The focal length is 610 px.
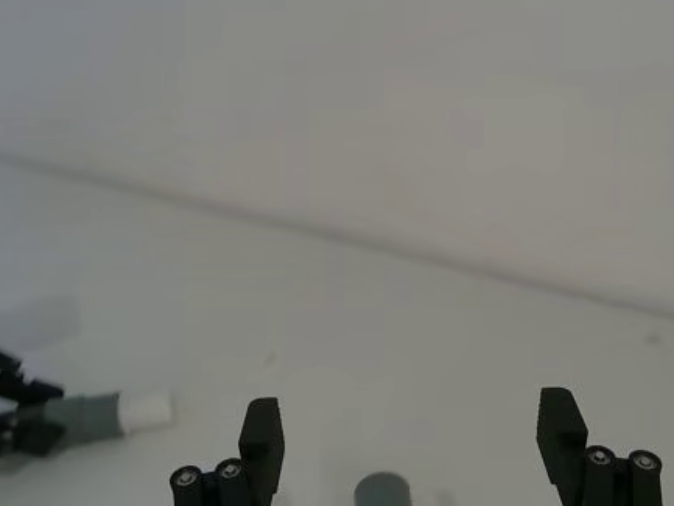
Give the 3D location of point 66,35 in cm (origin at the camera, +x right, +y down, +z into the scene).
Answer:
(-22.9, -18.4, 54.6)

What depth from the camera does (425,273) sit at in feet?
1.50

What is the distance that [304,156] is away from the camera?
0.52 m

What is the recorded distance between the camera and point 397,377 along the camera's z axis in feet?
1.22

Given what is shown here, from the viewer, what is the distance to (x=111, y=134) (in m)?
0.59

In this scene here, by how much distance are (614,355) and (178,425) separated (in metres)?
0.27

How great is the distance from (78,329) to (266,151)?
0.21 metres

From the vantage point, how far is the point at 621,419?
34.1 cm

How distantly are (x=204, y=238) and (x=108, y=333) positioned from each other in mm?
117

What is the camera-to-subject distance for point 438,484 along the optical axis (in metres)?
0.31

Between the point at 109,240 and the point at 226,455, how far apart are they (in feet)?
0.78

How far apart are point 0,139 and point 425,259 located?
1.496 ft

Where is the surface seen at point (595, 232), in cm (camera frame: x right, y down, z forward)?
(19.4, -1.5, 44.6)

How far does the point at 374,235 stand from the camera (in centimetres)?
51.9

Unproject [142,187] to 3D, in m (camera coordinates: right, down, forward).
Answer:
(-0.176, -0.059, 0.576)

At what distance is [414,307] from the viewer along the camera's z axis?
1.391 ft

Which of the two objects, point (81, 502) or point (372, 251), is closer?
point (81, 502)

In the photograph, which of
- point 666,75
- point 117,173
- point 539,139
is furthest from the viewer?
point 117,173

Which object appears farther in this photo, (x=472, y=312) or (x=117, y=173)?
(x=117, y=173)

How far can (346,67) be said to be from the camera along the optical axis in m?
0.46

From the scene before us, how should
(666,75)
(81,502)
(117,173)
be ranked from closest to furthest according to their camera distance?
(81,502), (666,75), (117,173)

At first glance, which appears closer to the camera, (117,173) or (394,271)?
(394,271)

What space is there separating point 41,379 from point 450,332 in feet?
0.84
